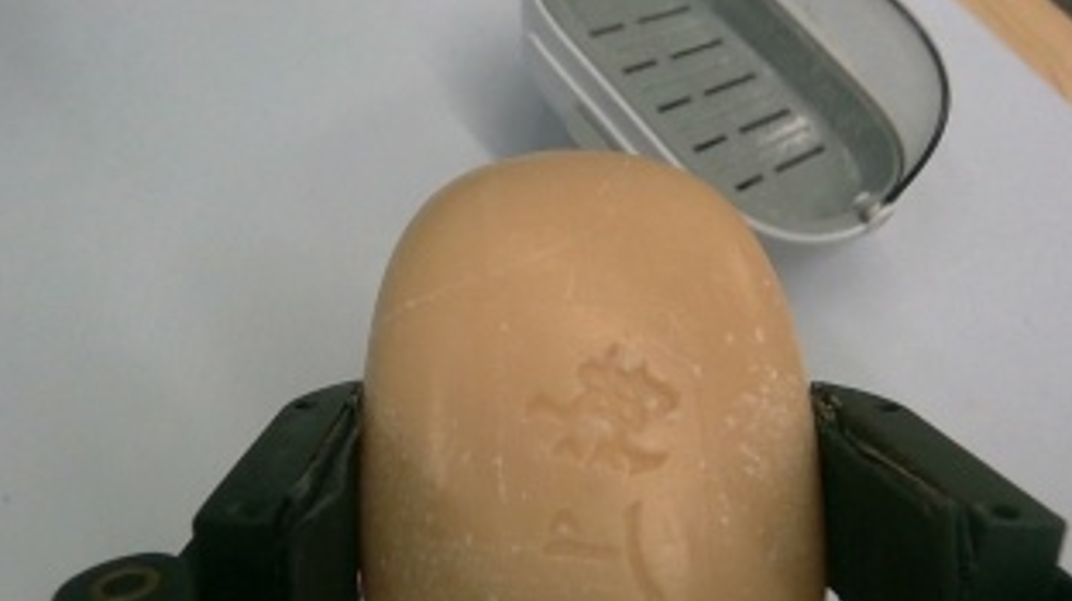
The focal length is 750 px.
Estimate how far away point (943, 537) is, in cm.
6.9
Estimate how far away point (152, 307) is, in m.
0.228
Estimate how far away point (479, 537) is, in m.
0.077
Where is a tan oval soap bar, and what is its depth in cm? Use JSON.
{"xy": [592, 544], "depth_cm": 7.5}
